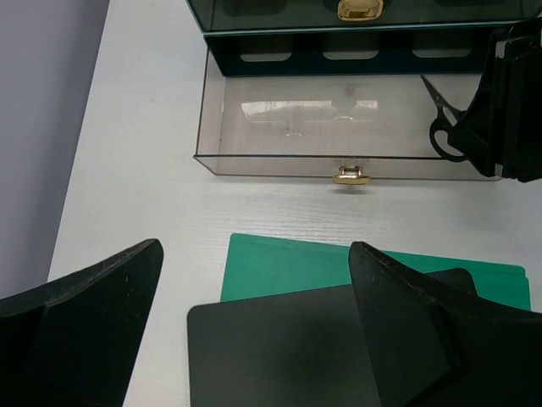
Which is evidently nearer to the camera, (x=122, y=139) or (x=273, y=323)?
(x=273, y=323)

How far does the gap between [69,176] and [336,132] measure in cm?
36.8

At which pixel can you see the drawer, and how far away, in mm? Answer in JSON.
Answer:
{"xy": [339, 127], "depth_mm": 401}

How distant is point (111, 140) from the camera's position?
45.1 cm

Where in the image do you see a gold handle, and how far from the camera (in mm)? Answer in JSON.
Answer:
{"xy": [350, 176], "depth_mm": 343}

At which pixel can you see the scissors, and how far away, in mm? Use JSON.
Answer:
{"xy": [440, 119], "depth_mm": 329}

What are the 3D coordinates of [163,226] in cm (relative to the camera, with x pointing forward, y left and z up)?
(40.9, 12.9, -2.3)

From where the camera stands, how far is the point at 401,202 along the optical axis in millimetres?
371

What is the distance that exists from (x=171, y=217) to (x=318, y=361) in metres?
0.237

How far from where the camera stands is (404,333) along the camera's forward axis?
91mm

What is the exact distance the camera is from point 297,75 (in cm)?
42.4

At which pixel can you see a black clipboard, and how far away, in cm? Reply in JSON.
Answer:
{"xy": [322, 348], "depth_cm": 34.2}

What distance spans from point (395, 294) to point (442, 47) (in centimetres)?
40.9

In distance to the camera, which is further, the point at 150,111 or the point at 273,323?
the point at 150,111

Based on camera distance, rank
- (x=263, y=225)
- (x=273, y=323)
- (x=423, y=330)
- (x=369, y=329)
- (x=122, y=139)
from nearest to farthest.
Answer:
(x=423, y=330), (x=369, y=329), (x=273, y=323), (x=263, y=225), (x=122, y=139)

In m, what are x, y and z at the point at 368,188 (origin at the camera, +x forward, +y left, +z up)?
(0.380, -0.116, 0.023)

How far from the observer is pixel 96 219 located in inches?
16.81

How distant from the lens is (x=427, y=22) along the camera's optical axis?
0.323 m

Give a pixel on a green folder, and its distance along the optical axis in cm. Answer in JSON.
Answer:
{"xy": [279, 263], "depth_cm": 37.5}

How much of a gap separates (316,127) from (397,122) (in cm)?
9.6

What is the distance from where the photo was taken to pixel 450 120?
322mm

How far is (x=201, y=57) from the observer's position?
45.7 cm
